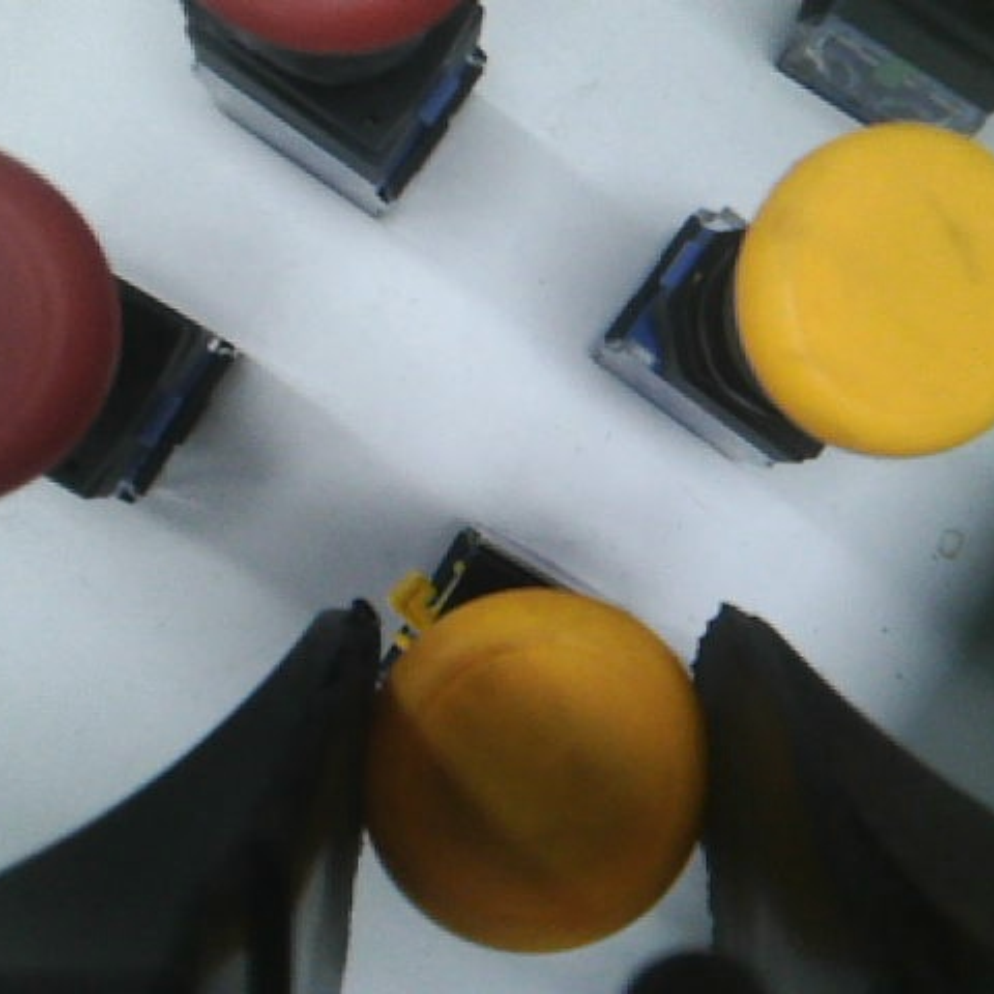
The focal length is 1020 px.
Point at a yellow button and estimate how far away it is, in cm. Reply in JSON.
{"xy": [899, 280], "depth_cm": 11.7}
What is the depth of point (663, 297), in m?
0.162
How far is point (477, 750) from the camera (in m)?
0.102
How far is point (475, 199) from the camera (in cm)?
18.4
